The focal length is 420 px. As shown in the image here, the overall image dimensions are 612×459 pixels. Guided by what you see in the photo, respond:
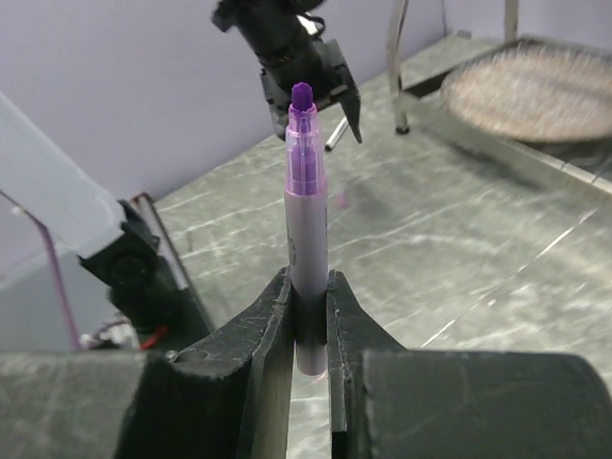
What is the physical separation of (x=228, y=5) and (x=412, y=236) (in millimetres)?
322

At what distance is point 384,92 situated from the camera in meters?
0.78

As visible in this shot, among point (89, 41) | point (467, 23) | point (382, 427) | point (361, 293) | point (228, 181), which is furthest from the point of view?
point (467, 23)

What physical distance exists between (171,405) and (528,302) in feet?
1.44

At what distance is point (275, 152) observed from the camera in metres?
0.74

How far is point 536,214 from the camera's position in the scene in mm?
480

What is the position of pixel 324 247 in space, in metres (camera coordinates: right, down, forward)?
(0.005, 0.005, 0.114)

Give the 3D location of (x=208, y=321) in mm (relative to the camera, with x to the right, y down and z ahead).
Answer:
(-119, 112, 516)

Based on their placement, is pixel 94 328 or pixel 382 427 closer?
pixel 382 427

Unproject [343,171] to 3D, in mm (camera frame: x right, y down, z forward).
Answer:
(58, -89, 647)

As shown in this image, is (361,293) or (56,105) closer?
(361,293)

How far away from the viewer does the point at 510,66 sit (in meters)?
0.64

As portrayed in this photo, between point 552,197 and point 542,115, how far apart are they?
0.384 feet

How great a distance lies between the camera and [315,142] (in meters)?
0.09

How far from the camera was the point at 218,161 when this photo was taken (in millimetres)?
796

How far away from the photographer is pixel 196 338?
19.45 inches

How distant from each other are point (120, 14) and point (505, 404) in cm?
72.2

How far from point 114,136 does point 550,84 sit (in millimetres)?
675

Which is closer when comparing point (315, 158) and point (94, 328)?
point (315, 158)

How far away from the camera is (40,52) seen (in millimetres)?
590

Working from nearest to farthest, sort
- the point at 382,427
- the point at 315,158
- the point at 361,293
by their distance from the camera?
the point at 382,427 < the point at 315,158 < the point at 361,293

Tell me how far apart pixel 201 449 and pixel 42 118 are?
71.4 centimetres

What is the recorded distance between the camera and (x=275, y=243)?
0.58m
